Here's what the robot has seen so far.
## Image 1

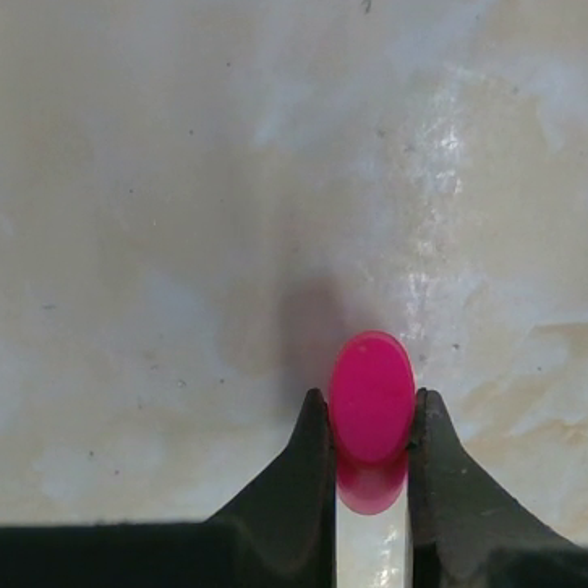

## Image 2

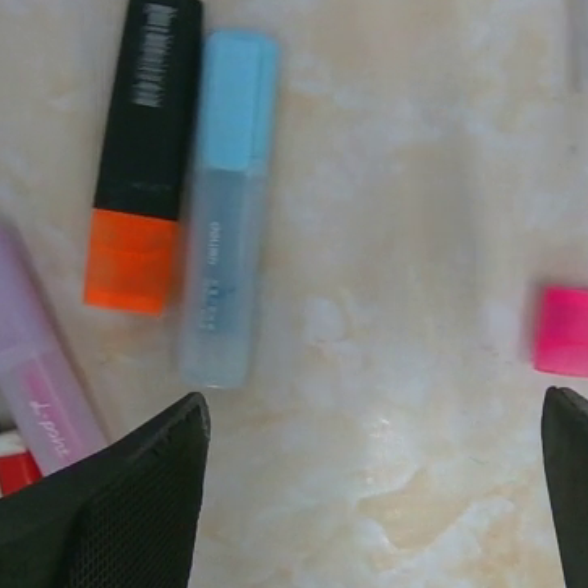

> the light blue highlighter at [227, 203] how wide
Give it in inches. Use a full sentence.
In reality, the light blue highlighter at [227, 203] is 1.0 in wide.
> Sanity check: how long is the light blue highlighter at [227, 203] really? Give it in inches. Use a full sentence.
The true length of the light blue highlighter at [227, 203], not its pixel size, is 4.6 in.
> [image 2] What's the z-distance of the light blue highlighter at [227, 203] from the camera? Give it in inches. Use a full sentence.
By my estimate, the light blue highlighter at [227, 203] is 9.0 in from the camera.
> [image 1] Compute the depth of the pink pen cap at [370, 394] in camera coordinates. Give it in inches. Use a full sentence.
The pink pen cap at [370, 394] lies at roughly 4.9 in from the camera.
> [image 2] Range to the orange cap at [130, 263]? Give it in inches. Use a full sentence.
The camera depth at the orange cap at [130, 263] is 8.9 in.
